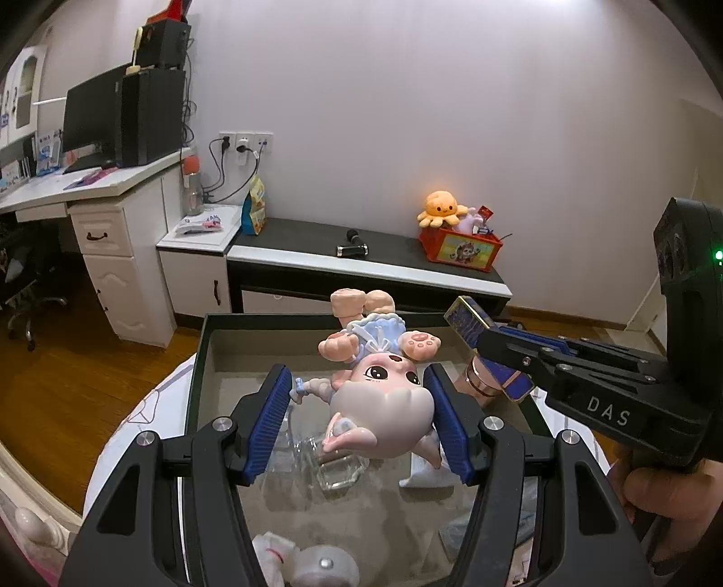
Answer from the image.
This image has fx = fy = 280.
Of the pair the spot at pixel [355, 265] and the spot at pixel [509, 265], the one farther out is the spot at pixel [509, 265].
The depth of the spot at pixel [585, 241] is 134.1 cm.
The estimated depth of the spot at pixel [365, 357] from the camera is 10.5 cm.
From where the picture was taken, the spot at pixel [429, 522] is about 15.9 cm away.
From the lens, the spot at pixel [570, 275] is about 150.6 cm away.
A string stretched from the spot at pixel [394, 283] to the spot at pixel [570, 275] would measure 144.0 cm.
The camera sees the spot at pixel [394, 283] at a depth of 101.4 cm.
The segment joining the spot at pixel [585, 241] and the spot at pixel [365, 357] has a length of 199.4 cm.
